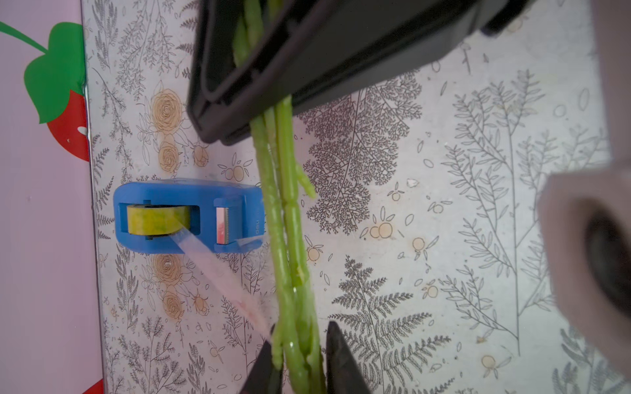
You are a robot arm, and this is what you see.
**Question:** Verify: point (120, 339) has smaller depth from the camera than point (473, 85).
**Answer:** no

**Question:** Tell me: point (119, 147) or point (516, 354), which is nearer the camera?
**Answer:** point (516, 354)

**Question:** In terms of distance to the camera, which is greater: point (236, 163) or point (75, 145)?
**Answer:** point (75, 145)

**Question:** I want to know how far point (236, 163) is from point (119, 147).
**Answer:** 15.0 centimetres

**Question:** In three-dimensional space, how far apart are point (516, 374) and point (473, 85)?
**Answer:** 17.8 centimetres

